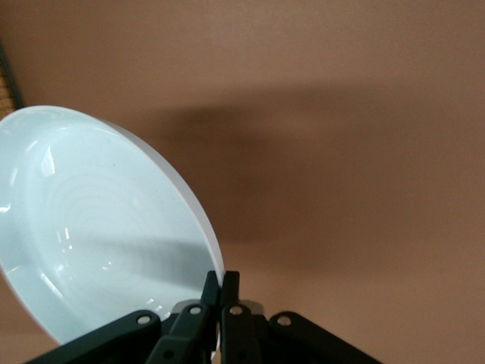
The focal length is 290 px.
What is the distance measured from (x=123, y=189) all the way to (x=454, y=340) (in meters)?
0.60

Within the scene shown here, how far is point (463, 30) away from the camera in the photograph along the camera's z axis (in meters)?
0.31

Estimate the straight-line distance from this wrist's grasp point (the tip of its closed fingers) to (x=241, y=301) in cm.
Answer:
3.5

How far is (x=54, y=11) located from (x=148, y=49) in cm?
11.3

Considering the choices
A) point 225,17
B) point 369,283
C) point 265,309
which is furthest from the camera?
point 265,309

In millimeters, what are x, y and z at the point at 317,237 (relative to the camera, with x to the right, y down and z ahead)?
(109, 81, 434)

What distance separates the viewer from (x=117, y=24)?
336mm

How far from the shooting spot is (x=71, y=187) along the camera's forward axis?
19.7 cm

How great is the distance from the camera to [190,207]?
154 mm

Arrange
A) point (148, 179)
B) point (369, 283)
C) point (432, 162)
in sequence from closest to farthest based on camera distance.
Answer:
point (148, 179), point (432, 162), point (369, 283)

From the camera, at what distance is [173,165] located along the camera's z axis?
404 mm

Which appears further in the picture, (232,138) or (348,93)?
(232,138)

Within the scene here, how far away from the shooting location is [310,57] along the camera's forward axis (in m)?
0.33

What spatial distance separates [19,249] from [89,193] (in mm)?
79

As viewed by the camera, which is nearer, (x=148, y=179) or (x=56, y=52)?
(x=148, y=179)

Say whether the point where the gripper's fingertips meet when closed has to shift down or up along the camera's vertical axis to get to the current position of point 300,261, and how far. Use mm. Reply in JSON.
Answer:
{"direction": "down", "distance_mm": 63}

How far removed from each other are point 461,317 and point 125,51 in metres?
0.64

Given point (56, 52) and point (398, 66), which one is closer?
point (398, 66)

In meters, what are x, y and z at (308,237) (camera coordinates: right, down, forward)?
(0.095, 0.081, 0.435)

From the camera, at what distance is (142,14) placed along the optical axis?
32.9 cm

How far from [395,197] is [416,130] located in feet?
0.31

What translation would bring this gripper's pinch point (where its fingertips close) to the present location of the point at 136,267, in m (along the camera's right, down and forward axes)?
(-0.066, 0.000, 0.043)

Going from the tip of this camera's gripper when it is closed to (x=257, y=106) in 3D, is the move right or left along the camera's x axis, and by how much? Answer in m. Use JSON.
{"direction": "right", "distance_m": 0.027}

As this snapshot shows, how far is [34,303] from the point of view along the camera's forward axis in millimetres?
221

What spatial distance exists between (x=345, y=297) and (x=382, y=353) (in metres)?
0.15

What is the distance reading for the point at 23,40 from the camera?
0.35m

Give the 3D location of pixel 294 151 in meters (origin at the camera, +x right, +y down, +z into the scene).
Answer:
(0.066, -0.040, 0.382)
